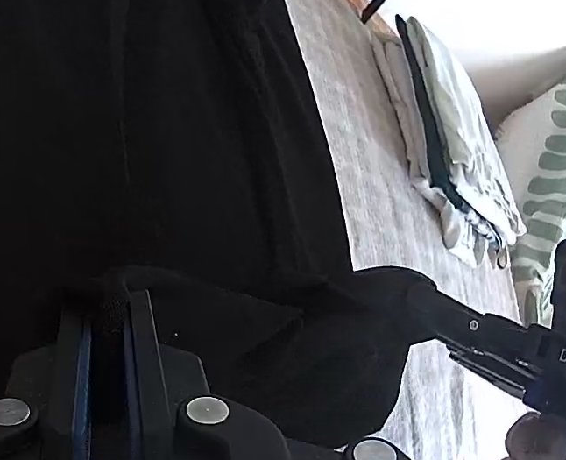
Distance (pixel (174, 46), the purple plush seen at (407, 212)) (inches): Can't see any purple plush.
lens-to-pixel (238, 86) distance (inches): 10.9
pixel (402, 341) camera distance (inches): 9.9
